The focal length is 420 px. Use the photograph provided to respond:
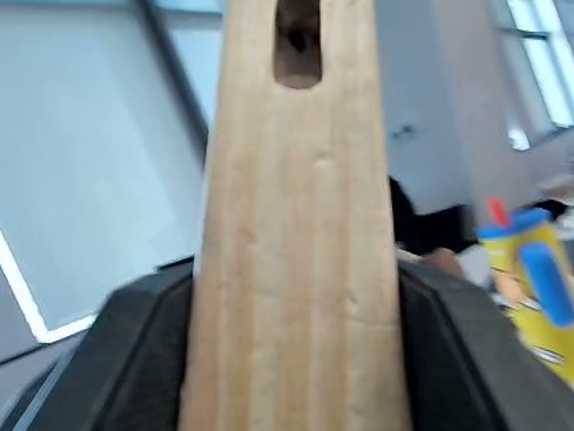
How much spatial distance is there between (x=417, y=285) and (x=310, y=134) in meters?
0.04

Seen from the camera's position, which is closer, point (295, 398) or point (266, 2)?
point (295, 398)

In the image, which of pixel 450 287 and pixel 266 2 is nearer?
pixel 450 287

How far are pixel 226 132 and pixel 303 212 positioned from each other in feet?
0.08

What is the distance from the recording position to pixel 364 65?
0.301 ft

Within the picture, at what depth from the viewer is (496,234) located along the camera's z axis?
52.4 cm

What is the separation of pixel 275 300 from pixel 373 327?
1.8 cm

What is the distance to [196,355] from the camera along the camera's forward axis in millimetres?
71

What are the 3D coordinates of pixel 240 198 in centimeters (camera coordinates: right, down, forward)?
(-0.9, -0.3, 8.2)

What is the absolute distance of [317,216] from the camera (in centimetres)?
8.1

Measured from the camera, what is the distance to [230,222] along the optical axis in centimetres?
8.1

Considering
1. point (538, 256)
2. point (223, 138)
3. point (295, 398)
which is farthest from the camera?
point (538, 256)

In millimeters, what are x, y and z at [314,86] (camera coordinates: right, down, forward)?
(6, -28, 96)

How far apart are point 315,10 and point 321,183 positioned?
0.140 ft

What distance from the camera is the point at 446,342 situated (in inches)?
2.43

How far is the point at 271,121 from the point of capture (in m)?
0.09

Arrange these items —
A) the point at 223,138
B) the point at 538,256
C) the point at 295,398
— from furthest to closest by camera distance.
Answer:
the point at 538,256
the point at 223,138
the point at 295,398

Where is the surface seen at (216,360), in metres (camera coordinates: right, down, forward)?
(-0.012, 0.025, 0.071)

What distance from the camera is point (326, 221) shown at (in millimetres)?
80

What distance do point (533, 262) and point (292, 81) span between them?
1.521 ft

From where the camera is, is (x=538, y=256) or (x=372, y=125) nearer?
(x=372, y=125)

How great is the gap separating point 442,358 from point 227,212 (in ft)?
0.15

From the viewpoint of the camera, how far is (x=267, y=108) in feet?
0.29
